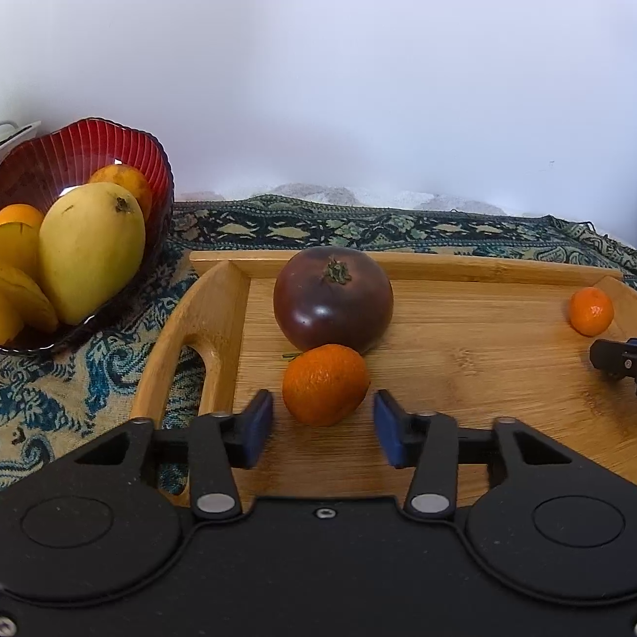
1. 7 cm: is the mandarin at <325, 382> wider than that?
no
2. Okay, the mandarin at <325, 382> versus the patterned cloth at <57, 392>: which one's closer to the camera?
the mandarin
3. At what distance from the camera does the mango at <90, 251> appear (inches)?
about 7.1 in
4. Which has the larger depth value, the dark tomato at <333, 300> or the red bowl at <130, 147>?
the red bowl
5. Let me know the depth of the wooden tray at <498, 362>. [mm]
about 205 mm
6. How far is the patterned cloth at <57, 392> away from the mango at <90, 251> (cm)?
about 9.2 cm
